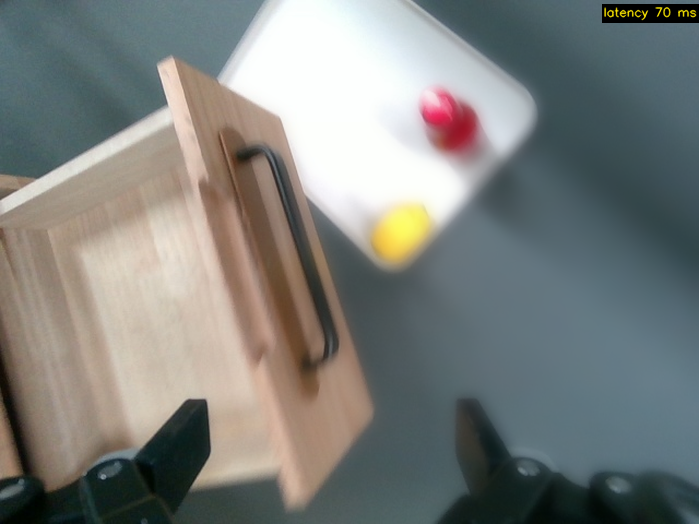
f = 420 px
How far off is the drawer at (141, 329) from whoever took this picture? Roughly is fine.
44 cm

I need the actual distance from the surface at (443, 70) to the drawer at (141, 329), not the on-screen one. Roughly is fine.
45 cm

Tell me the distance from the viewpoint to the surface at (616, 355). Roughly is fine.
47 cm

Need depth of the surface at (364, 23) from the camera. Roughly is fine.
53 cm

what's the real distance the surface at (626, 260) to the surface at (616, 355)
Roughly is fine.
11 cm

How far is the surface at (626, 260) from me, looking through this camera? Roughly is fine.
46 cm

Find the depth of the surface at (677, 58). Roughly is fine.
43 cm

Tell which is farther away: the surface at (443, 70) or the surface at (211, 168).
The surface at (443, 70)

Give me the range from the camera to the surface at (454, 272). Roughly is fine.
52 cm

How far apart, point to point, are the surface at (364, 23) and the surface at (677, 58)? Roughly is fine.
35 cm

